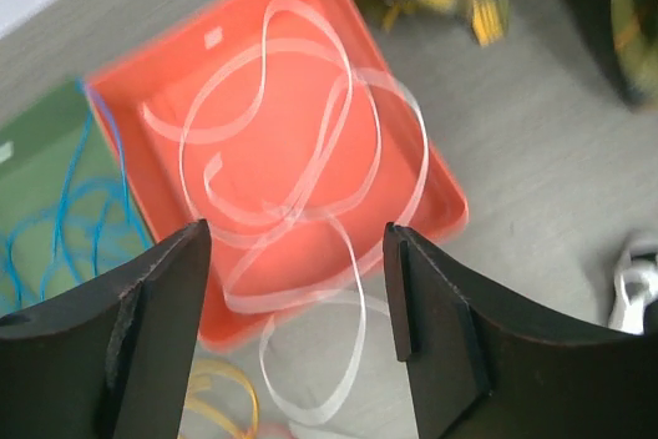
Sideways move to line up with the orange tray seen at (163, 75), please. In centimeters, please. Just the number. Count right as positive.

-10.3

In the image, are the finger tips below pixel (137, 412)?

no

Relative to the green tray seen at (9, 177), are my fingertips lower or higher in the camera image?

lower

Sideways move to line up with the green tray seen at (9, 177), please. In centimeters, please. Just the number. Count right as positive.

-24.4

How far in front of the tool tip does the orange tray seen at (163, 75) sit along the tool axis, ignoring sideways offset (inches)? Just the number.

8.2

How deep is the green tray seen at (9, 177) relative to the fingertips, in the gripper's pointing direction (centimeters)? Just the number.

17.6

